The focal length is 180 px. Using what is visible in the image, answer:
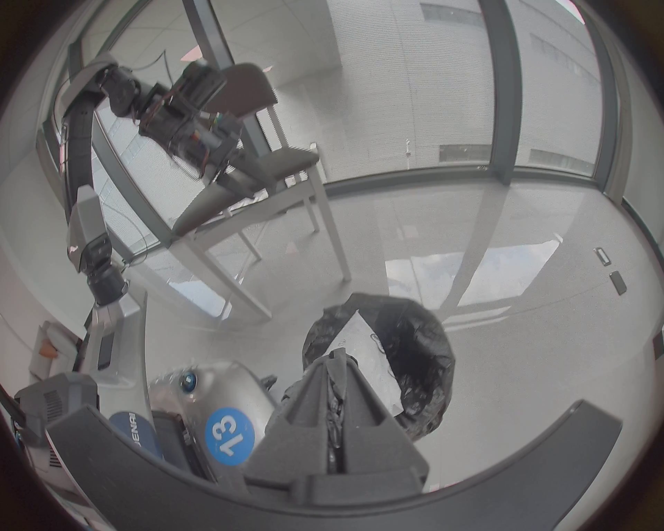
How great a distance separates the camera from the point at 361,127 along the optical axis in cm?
85.2

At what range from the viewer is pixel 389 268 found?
642mm

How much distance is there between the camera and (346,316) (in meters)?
0.292

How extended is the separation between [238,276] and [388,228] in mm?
765

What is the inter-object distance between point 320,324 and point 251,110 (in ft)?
2.298

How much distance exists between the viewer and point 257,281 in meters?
0.777

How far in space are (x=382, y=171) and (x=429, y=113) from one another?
458 mm

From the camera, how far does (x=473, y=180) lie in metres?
0.883

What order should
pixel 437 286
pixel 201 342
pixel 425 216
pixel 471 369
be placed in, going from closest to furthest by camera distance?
pixel 471 369 → pixel 437 286 → pixel 201 342 → pixel 425 216

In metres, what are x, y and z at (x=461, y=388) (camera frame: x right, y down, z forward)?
(0.325, 0.306, 0.331)

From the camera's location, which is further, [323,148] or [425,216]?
[323,148]

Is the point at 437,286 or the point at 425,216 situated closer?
the point at 437,286

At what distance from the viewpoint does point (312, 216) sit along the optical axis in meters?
0.839

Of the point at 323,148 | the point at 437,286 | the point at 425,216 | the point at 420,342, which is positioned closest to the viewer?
the point at 420,342

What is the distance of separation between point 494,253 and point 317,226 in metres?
0.796

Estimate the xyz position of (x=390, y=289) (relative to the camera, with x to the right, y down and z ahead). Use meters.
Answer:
(0.196, 0.080, 0.583)

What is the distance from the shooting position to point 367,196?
1.018 meters

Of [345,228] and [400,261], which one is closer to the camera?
[400,261]

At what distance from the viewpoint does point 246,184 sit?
0.334 meters

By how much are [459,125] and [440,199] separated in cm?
51.5

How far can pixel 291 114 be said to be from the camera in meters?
0.814

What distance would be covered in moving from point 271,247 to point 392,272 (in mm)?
619

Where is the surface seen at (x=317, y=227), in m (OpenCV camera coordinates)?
(-0.074, -0.193, 0.891)
